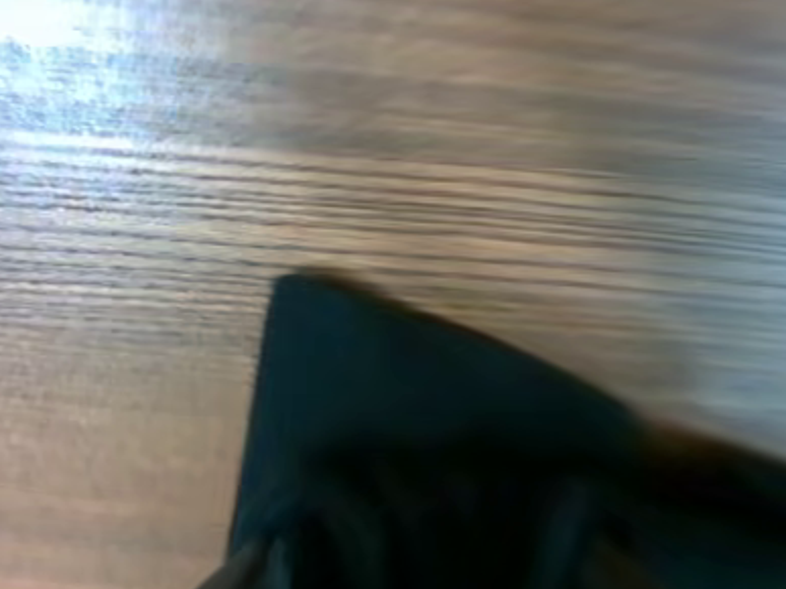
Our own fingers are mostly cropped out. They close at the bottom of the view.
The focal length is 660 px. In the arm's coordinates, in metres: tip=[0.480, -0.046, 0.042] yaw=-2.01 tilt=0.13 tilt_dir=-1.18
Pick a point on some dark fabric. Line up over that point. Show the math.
Dark fabric: pixel (492, 545)
Where the gripper would land: (415, 415)
Error right in the image ≈ 0.017 m
Error up in the image ≈ -0.034 m
Image right, in the arm's axes = (cos(yaw), sin(yaw)) = (cos(-2.01), sin(-2.01)) = (-0.425, -0.905)
Image up, in the arm's axes = (-sin(yaw), cos(yaw)) = (0.905, -0.425)
Move = error right · image right + error up · image up = 0.017 · (-0.425, -0.905) + (-0.034) · (0.905, -0.425) = (-0.038, -0.001) m
New position = tip + move = (0.480, -0.046) + (-0.038, -0.001) = (0.442, -0.047) m
Length of the move = √((-0.038)² + (-0.001)²) = 0.038 m
Already lined up (within 0.02 m)? 0.038 ≥ 0.02, so no
